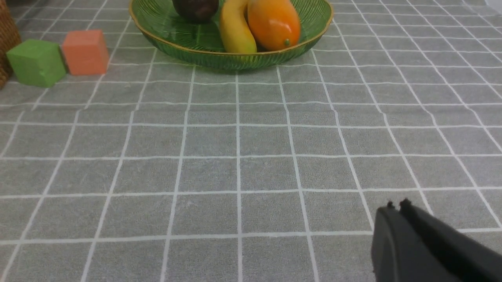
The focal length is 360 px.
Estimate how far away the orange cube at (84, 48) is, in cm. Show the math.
Actual size ≈ 4.7 cm
Endpoints: (84, 30), (86, 74)
Apparent size = √((86 − 84)² + (74 − 30)²) = 44 px
Distance = focal length × actual size ÷ apparent size = 360 × 4.7 ÷ 44 = 38.5 cm
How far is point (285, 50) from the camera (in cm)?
38.3
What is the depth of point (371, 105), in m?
0.369
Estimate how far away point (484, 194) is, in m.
0.284
